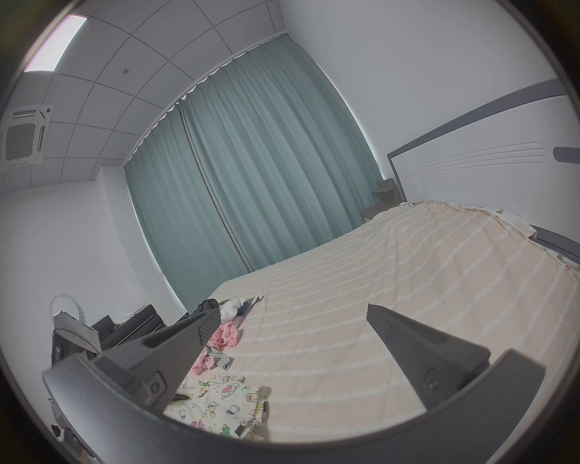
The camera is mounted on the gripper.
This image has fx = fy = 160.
The scene depth at the surface at (x=190, y=295) is 2.09 meters.
The scene depth at the surface at (x=159, y=254) is 2.02 meters.
The scene depth at the surface at (x=192, y=205) is 1.76 meters.
The scene depth at the surface at (x=279, y=112) is 1.40 meters.
The scene depth at the surface at (x=392, y=300) is 0.41 meters.
